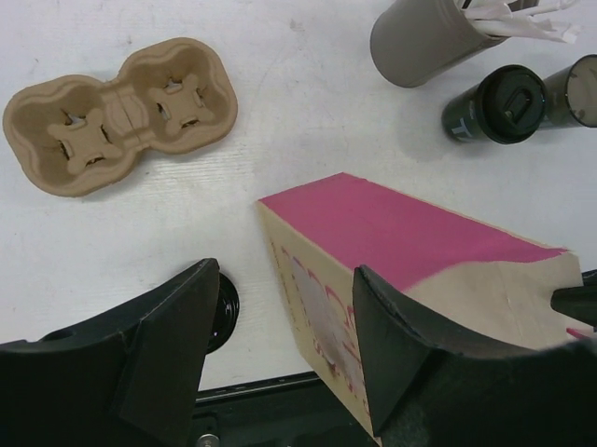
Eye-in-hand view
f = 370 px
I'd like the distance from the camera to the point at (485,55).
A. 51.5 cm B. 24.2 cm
A
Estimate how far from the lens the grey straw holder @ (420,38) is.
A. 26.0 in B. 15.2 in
B
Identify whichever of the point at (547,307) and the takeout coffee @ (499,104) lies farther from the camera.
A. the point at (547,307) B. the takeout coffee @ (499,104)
B
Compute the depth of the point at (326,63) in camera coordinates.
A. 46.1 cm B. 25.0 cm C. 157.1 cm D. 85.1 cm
A
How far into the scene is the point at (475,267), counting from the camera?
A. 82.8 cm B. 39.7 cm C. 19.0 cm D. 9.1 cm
C
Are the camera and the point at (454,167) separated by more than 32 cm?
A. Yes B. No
A
